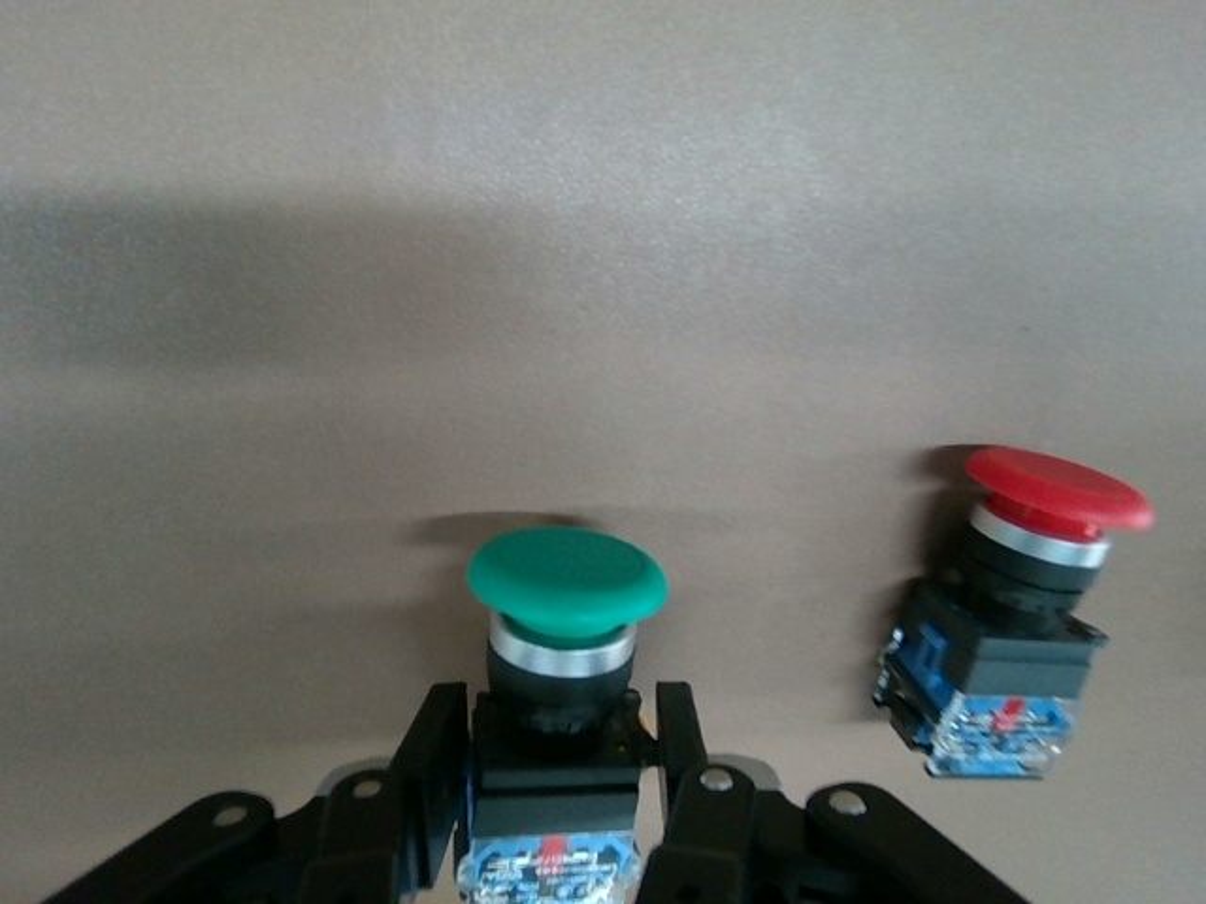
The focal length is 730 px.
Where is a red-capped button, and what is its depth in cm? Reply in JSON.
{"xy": [1044, 494], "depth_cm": 15.7}
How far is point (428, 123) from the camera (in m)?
0.136
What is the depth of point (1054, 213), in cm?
16.4
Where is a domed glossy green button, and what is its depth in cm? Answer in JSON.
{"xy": [571, 584], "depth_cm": 13.0}
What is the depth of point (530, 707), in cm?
13.5
